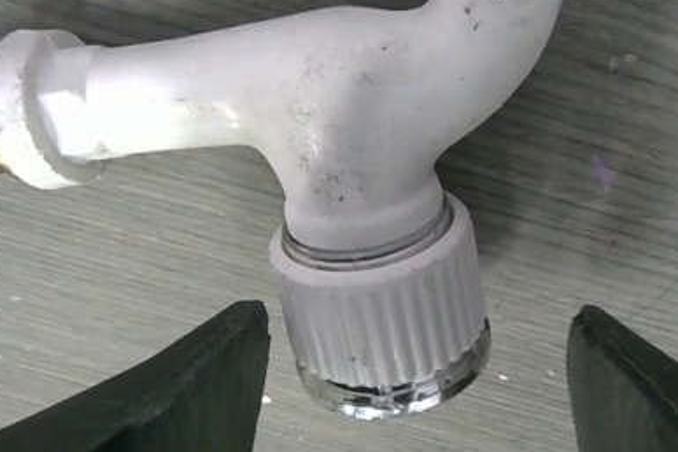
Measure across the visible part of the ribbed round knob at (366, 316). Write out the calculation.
Physical size ≈ 3.4 cm
Opposite edges: (289, 332), (481, 294)
Apparent size = √((481 − 289)² + (332 − 294)²) = 196 px
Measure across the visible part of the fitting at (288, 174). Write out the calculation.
Physical size ≈ 6.8 cm
Opposite edges: (250, 24), (350, 414)
Apparent size = √((350 − 250)² + (414 − 24)²) = 403 px
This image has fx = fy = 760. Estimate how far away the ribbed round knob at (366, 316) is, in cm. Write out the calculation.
Distance = focal length × physical size / apparent size = 760 × 3.4 / 196 = 13.2 cm
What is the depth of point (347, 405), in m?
0.133
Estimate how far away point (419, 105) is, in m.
0.113
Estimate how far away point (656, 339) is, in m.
0.170
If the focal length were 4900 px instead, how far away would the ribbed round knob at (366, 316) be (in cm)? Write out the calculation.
Distance = focal length × physical size / apparent size = 4900 × 3.4 / 196 = 85.0 cm
